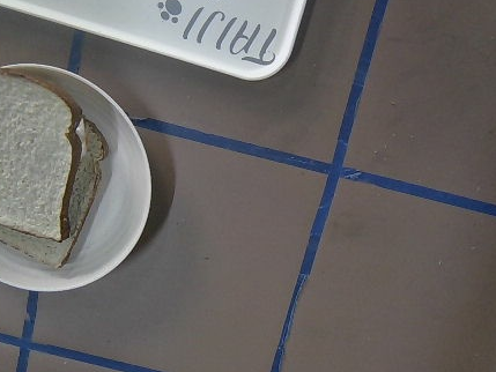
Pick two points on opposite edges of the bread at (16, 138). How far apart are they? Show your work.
True span: about 13.1 cm
Endpoints: (4, 227), (25, 76)
Span in the image = sqrt((25 - 4)^2 + (227 - 76)^2) = 152 px
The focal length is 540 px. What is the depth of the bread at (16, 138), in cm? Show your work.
Depth = focal length * true span / span in the image = 540 * 13.1 / 152 = 46.5 cm
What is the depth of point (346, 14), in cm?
45.1
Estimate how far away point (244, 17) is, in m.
0.453
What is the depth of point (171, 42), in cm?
46.0
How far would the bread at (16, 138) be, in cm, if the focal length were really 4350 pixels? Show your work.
Depth = focal length * true span / span in the image = 4350 * 13.1 / 152 = 374.9 cm
